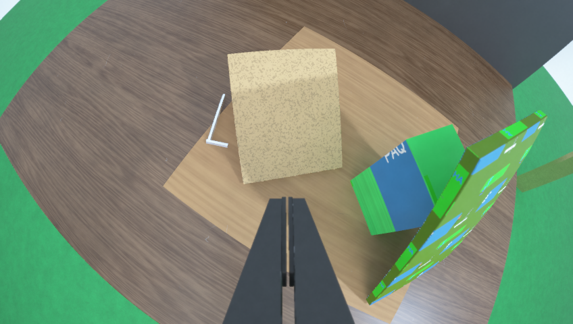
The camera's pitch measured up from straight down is 21°.
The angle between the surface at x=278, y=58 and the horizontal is 34°.
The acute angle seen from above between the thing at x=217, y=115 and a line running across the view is 80°.
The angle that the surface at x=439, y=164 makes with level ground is 0°.
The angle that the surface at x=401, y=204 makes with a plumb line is 0°.
